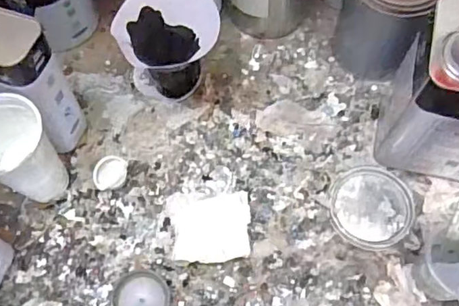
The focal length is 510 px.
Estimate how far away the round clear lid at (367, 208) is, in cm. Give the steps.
Edges: (328, 208), (415, 208)
Physical span ≈ 9.8 cm
Span in the image = 415 - 328 = 87 px
Depth = focal length * physical span / span in the image = 510 * 9.8 / 87 = 57.4 cm
